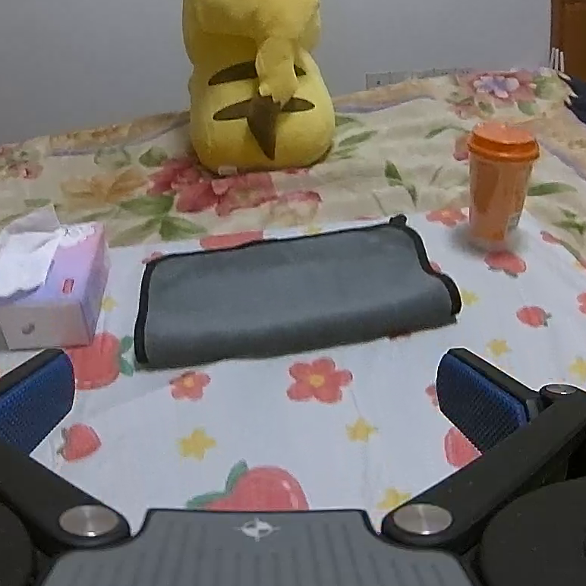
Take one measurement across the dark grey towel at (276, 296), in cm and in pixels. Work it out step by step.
Actual size ≈ 30.8 cm
Edge pixels: (136, 320), (438, 269)
Apparent size = √((438 − 136)² + (320 − 269)²) = 306 px
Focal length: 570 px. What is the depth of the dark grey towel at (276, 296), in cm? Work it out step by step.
Distance = focal length × actual size ÷ apparent size = 570 × 30.8 ÷ 306 = 57.4 cm
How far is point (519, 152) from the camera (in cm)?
54.3
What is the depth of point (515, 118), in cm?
103.6
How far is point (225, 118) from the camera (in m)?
0.843
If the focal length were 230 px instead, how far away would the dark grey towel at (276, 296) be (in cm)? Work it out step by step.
Distance = focal length × actual size ÷ apparent size = 230 × 30.8 ÷ 306 = 23.2 cm
